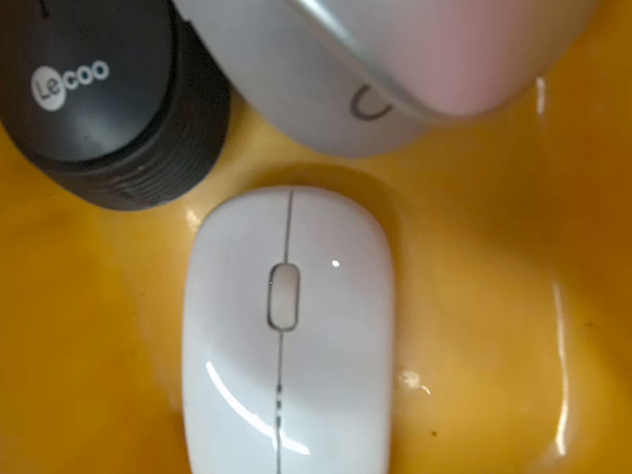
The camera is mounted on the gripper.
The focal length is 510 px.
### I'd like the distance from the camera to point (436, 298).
about 15 centimetres

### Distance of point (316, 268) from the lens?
about 14 centimetres

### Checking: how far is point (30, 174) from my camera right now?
about 15 centimetres

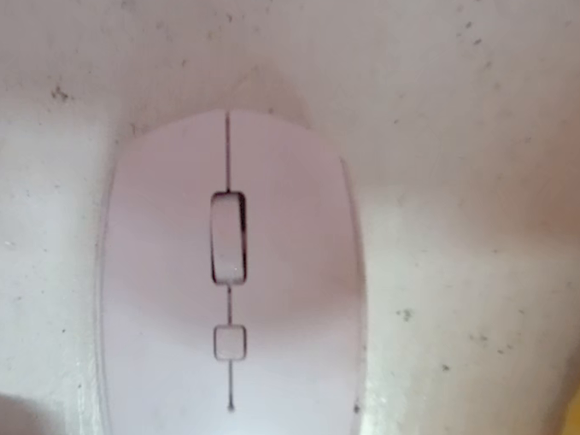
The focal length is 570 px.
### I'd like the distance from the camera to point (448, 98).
about 14 centimetres

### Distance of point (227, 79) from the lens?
about 13 centimetres

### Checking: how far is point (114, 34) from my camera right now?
about 12 centimetres

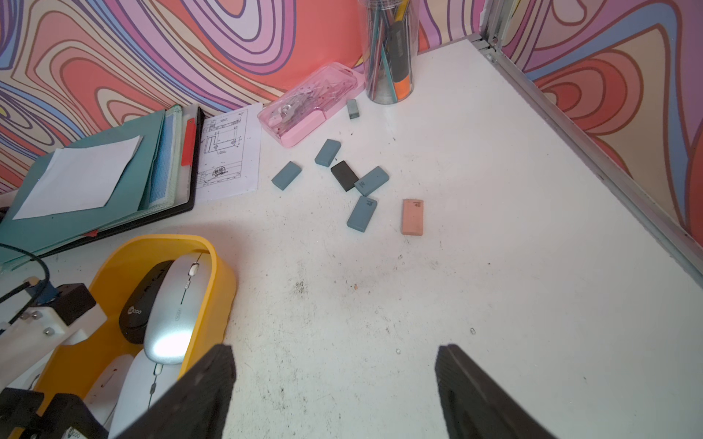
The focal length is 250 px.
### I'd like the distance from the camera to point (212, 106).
about 51 centimetres

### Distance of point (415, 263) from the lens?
about 30 centimetres

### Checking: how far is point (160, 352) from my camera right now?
about 25 centimetres

